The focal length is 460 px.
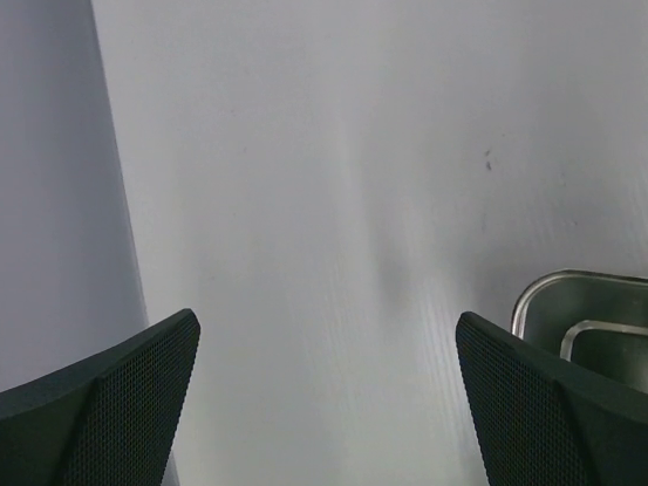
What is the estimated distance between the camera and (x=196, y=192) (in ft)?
1.189

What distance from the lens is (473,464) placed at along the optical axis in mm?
289

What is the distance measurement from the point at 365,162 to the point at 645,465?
266mm

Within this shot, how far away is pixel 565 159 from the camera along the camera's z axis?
0.872 feet

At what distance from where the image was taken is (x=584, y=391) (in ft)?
0.263

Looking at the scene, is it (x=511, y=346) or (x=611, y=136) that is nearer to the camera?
(x=511, y=346)

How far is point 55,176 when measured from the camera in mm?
387

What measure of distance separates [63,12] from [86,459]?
453 mm

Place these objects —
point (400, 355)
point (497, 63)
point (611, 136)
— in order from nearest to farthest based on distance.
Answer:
1. point (611, 136)
2. point (497, 63)
3. point (400, 355)

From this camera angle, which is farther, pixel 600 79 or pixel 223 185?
pixel 223 185

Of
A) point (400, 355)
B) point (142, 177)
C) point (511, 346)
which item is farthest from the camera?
point (142, 177)

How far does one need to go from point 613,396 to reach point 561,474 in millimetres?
17

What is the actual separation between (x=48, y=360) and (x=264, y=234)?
196 mm

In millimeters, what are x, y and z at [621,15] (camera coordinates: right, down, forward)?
(166, -127, 254)

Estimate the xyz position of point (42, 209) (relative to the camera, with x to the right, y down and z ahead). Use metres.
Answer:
(-0.228, -0.028, 0.371)

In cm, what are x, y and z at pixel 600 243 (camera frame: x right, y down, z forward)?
(16.0, 0.0, 26.0)

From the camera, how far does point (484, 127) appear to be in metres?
0.282

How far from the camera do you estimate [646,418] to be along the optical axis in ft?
0.205

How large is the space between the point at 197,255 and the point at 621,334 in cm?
29.5

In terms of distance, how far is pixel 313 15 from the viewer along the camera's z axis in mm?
322

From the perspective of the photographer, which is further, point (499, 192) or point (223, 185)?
point (223, 185)

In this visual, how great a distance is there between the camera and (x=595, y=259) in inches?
10.28

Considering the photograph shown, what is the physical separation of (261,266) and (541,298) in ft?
0.629
